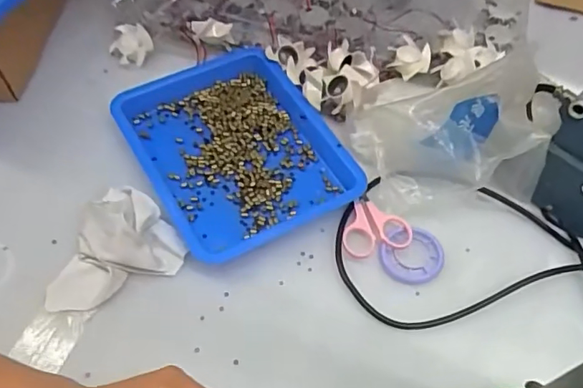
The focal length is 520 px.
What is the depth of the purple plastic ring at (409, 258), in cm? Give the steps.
Edges: (377, 255), (444, 255)
True size ~ 5.9 cm
Apparent size = 444 - 377 = 67 px
Depth = focal length * true size / apparent size = 520 * 5.9 / 67 = 45.8 cm
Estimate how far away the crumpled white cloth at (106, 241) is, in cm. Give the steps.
Edges: (44, 310), (185, 248)
True size ~ 12.9 cm
Apparent size = sqrt((185 - 44)**2 + (310 - 248)**2) = 154 px
Depth = focal length * true size / apparent size = 520 * 12.9 / 154 = 43.6 cm
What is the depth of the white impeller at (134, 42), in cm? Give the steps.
Edges: (109, 46), (154, 46)
True size ~ 4.9 cm
Apparent size = 154 - 109 = 45 px
Depth = focal length * true size / apparent size = 520 * 4.9 / 45 = 56.6 cm
